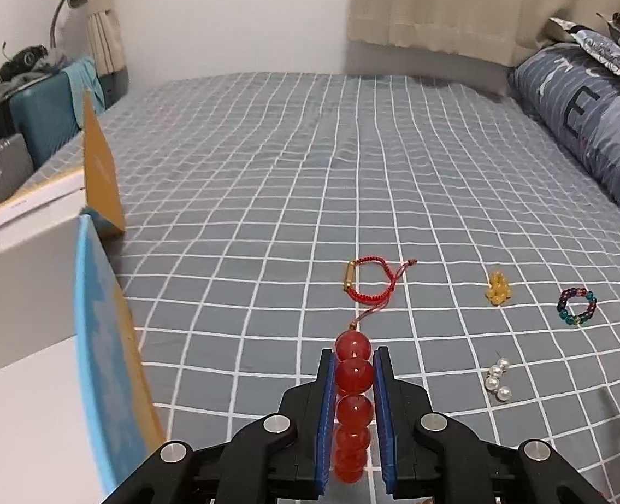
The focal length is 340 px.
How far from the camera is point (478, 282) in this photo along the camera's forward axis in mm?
334

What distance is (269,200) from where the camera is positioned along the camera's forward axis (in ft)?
1.598

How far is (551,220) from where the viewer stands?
0.457m

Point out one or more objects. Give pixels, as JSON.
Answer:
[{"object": "red cord bracelet", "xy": [370, 280]}, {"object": "suitcase", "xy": [47, 113]}, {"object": "red bead bracelet", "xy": [353, 376]}]

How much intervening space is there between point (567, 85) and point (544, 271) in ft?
2.360

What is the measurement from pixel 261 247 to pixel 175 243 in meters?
0.115

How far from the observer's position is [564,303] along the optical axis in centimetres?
29.3

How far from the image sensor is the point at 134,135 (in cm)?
78.2

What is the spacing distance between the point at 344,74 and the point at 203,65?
50.8cm

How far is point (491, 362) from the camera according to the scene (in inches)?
9.81

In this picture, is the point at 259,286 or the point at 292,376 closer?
the point at 292,376

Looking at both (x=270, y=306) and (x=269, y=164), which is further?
(x=269, y=164)

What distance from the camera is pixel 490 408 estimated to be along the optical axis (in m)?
0.216

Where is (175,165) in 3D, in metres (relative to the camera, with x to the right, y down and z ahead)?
(-0.270, -0.173, 0.618)

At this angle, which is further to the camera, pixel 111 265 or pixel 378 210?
pixel 378 210

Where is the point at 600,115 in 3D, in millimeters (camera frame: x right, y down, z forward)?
(686, -363, 537)

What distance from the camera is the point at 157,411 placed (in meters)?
0.227

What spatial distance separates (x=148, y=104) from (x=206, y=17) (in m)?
0.364
